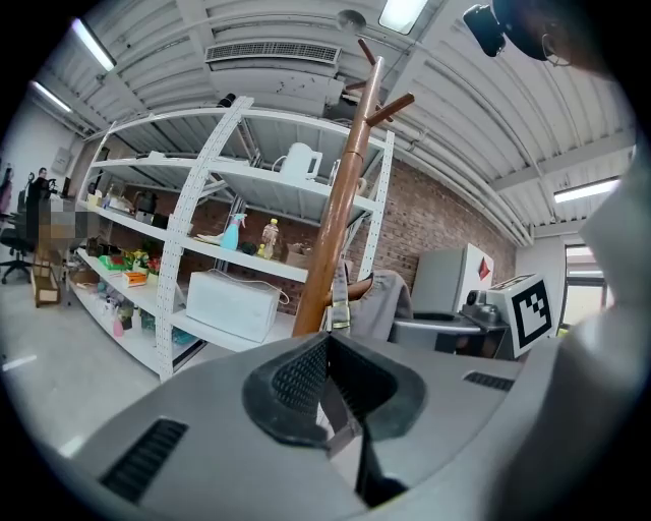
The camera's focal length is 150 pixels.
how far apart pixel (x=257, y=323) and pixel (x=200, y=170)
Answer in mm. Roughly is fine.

Close to 848 mm.

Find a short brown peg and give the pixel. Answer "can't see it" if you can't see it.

(x=361, y=290)

